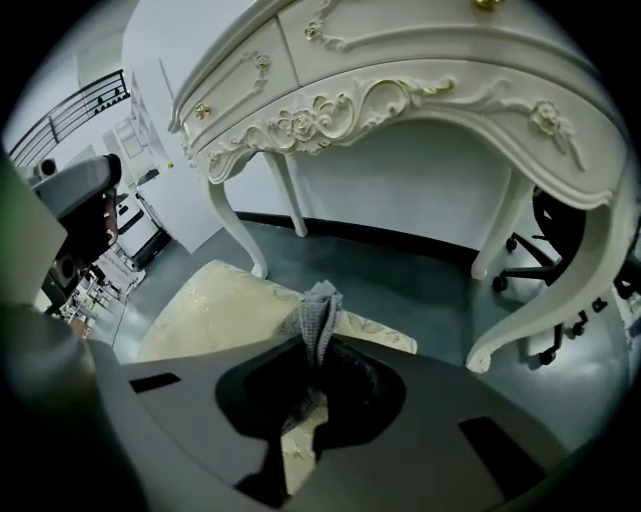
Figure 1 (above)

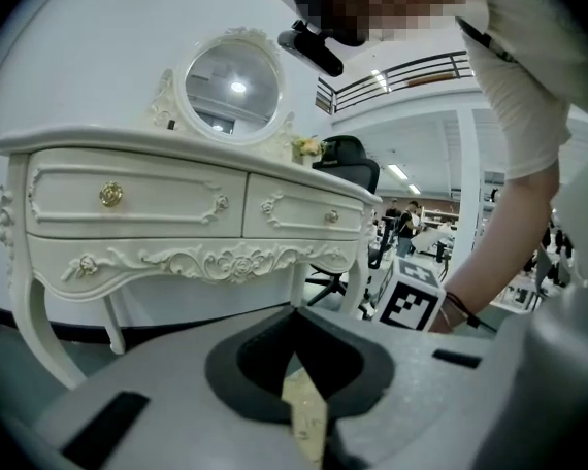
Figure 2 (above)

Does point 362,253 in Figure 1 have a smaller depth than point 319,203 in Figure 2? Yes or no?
No
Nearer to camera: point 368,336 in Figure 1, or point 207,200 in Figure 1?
point 368,336 in Figure 1
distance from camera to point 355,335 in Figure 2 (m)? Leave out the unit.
0.067
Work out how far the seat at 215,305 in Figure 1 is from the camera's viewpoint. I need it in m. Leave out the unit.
0.159
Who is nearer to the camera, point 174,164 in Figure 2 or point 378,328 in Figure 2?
point 378,328 in Figure 2
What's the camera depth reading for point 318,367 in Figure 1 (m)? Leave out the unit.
0.095
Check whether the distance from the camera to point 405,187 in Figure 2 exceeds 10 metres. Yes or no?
No
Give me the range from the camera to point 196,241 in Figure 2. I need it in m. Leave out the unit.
0.228
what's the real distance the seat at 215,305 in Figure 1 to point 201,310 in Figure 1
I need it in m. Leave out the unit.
0.024
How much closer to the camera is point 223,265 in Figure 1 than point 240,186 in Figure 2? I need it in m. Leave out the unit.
0.034
